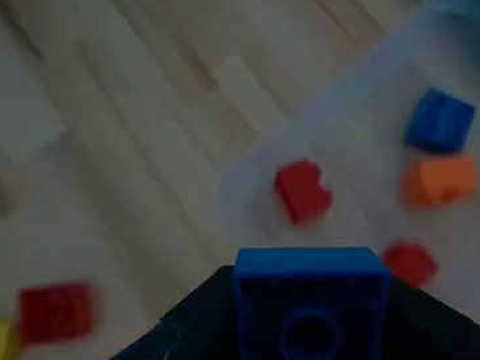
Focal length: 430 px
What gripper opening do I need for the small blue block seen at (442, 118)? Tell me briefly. Just about 3.4 cm.
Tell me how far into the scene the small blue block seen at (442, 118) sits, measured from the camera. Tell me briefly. I'd say 25.9 cm.
